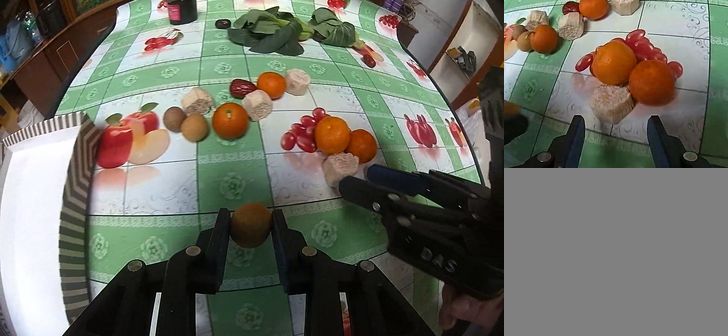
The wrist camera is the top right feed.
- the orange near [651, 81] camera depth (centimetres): 12
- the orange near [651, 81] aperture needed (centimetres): 3
